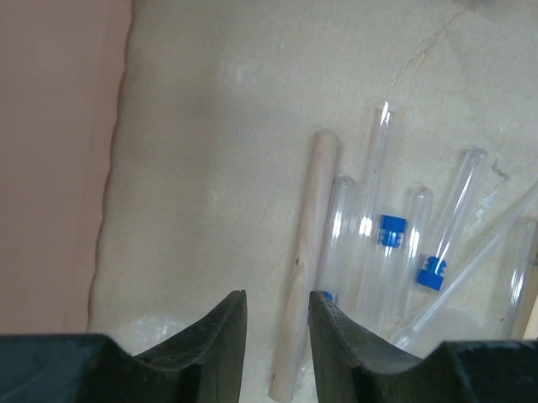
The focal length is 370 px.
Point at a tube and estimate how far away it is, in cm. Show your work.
Position in the image: (431, 276)
Opposite edges: (427, 286), (480, 148)
Size in pixels = sqrt((480 - 427)**2 + (286 - 148)**2) = 148 px
Actual size ~ 8.6 cm
Distance = focal length * actual size / size in pixels = 370 * 8.6 / 148 = 21.5 cm
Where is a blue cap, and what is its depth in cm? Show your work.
Position in the image: (392, 225)
Opposite edges: (389, 245), (394, 217)
Size in pixels = sqrt((394 - 389)**2 + (245 - 217)**2) = 28 px
Actual size ~ 1.7 cm
Distance = focal length * actual size / size in pixels = 370 * 1.7 / 28 = 22.5 cm
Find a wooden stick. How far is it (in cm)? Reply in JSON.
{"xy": [323, 165], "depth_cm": 21.5}
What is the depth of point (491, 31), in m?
0.216
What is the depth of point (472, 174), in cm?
21.4
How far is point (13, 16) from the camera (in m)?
0.114
